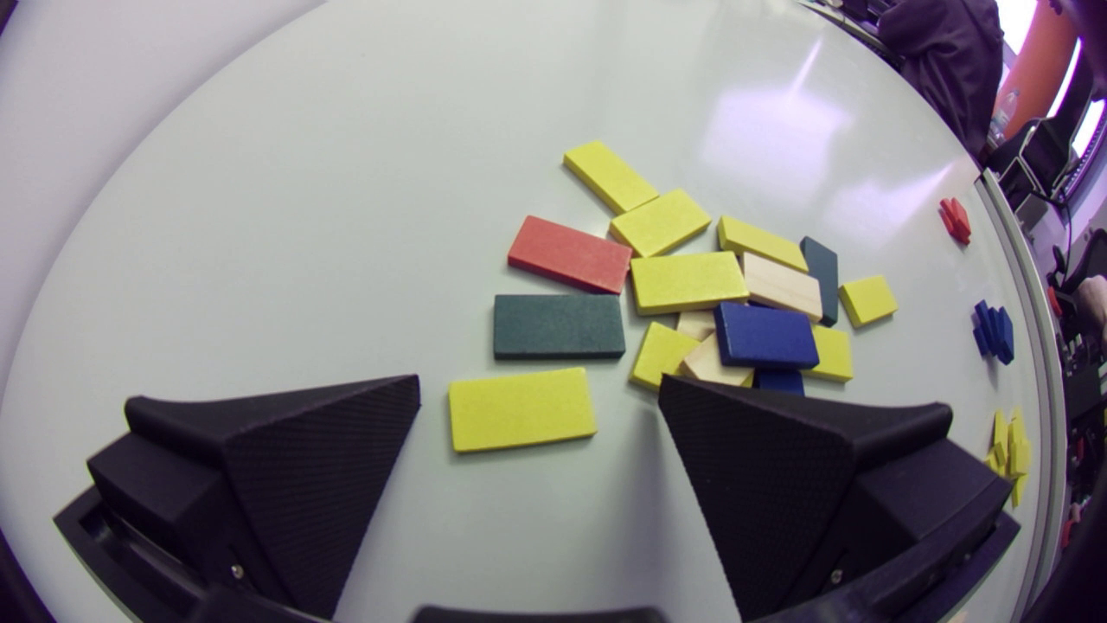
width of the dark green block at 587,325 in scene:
2.1 cm
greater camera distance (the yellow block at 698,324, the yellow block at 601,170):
the yellow block at 601,170
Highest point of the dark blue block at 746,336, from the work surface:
1.6 cm
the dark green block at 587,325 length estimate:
4.1 cm
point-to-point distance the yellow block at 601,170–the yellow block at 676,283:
6.2 cm
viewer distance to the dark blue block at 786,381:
11.6 cm
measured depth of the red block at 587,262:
13.8 cm
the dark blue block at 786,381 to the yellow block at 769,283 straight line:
3.8 cm
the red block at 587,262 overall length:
4.1 cm
